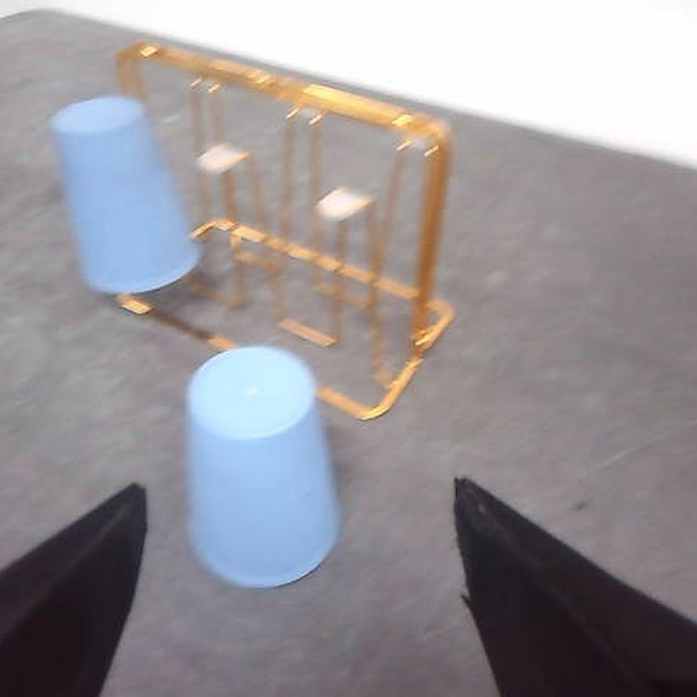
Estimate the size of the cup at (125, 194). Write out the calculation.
Real span ≈ 12.2 cm
Endpoints: (104, 96), (146, 289)
Span in the image = √((146 − 104)² + (289 − 96)²) = 198 px
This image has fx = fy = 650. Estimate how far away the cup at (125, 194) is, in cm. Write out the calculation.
Distance from the camera = focal length × real span / span in the image = 650 × 12.2 / 198 = 40.1 cm
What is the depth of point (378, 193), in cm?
60.4
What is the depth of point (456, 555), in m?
0.348
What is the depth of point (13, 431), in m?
0.411
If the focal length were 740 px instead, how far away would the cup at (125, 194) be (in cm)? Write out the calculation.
Distance from the camera = focal length × real span / span in the image = 740 × 12.2 / 198 = 45.6 cm
